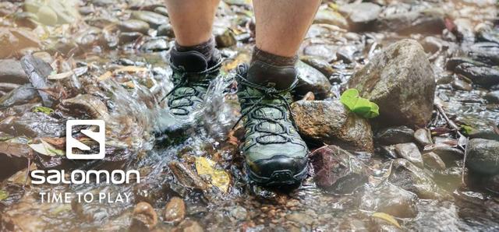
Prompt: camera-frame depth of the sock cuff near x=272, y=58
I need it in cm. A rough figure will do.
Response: Approx. 92 cm

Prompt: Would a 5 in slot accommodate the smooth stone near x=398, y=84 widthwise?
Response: No

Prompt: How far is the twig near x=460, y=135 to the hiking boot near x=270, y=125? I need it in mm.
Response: Approx. 379 mm

